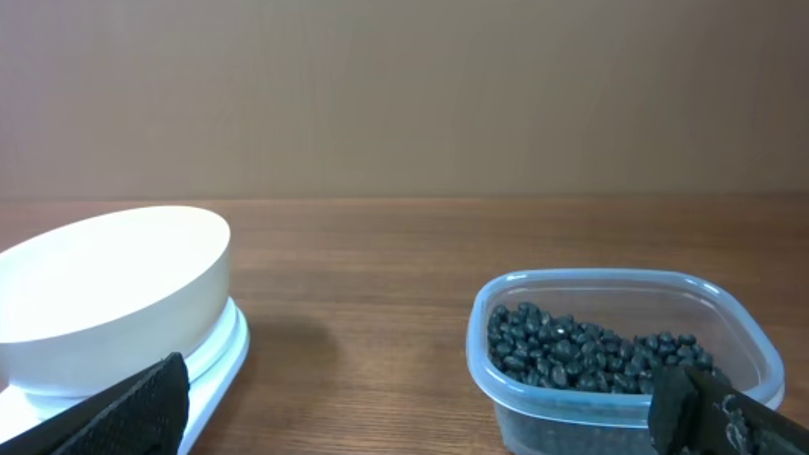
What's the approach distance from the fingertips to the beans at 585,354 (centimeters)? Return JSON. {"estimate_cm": 15.3}
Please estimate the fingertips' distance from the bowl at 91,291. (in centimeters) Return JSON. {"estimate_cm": 37.4}
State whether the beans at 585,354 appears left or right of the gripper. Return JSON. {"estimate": "right"}
